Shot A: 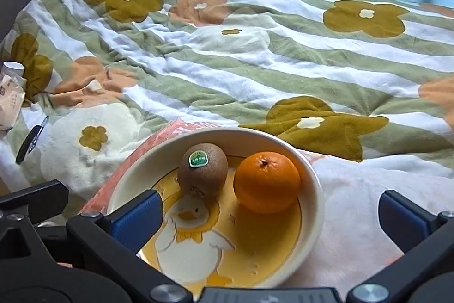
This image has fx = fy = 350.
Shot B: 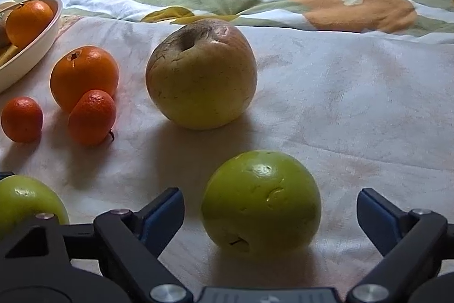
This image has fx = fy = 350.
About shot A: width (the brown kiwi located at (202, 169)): 4.7 centimetres
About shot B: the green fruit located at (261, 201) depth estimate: 12.2 centimetres
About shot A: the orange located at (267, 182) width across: 6.1 centimetres
